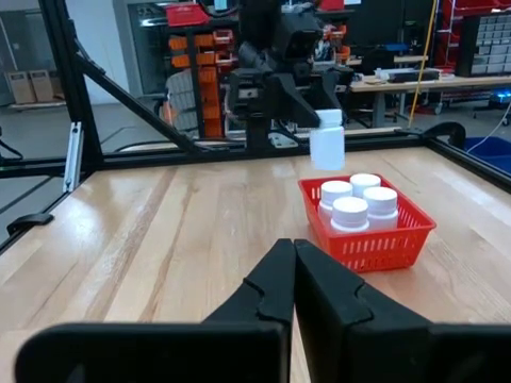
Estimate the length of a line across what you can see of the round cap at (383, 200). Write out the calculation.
Real size ≈ 3.2 cm
Opposite edges: (365, 200), (396, 200)
Size in the image = 396 - 365 = 31 px
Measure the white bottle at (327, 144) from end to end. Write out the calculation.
Real size ≈ 6.9 cm
Opposite edges: (327, 110), (327, 169)
Size in the image = 169 - 110 = 59 px
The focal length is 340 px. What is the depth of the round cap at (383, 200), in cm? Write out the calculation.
Depth = focal length × real size / size in the image = 340 × 3.2 / 31 = 35.1 cm
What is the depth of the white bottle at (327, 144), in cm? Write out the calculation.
Depth = focal length × real size / size in the image = 340 × 6.9 / 59 = 39.8 cm
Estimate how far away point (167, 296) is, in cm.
35.7
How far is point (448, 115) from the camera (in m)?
3.634
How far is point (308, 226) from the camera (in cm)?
46.6
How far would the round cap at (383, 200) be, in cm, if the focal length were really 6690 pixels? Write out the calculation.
Depth = focal length × real size / size in the image = 6690 × 3.2 / 31 = 690.6 cm
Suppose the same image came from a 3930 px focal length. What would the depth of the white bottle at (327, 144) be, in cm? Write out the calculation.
Depth = focal length × real size / size in the image = 3930 × 6.9 / 59 = 459.6 cm
